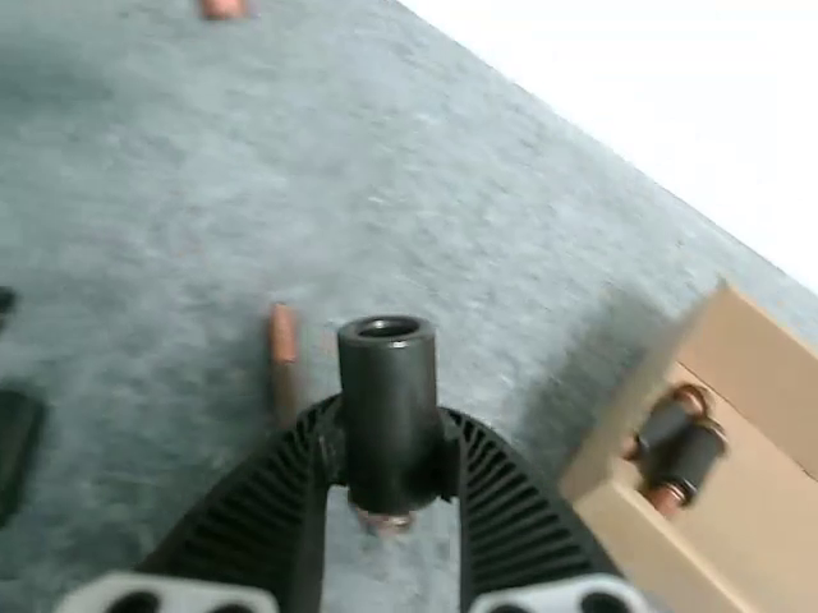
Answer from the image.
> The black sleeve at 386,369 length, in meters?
0.041
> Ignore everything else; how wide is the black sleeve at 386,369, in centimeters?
2.0
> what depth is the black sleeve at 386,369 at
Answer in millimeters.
110
